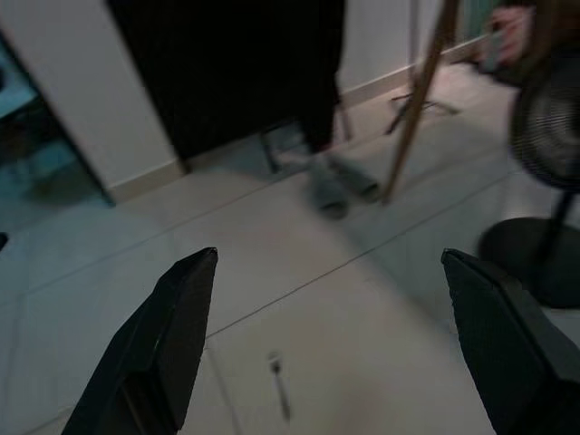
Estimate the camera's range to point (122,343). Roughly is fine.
about 7 centimeters
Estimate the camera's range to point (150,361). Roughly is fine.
about 7 centimeters
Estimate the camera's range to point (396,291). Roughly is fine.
about 103 centimeters
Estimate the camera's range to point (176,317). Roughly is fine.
about 8 centimeters
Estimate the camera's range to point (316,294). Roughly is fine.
about 109 centimeters
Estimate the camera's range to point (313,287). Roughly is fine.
about 111 centimeters
